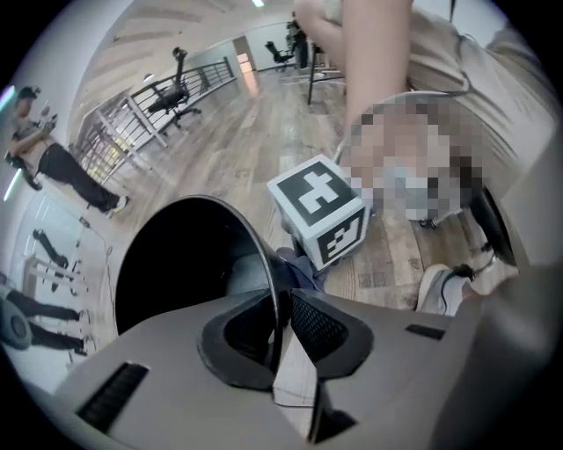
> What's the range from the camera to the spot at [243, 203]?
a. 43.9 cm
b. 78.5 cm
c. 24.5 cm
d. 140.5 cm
a.
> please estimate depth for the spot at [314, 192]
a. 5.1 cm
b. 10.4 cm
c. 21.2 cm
b.
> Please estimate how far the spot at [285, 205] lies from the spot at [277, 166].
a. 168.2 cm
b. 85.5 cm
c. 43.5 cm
c.
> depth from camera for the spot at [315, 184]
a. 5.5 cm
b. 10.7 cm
b.
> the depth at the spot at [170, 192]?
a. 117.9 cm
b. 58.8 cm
b.
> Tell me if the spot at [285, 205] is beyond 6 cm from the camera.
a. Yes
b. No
a.
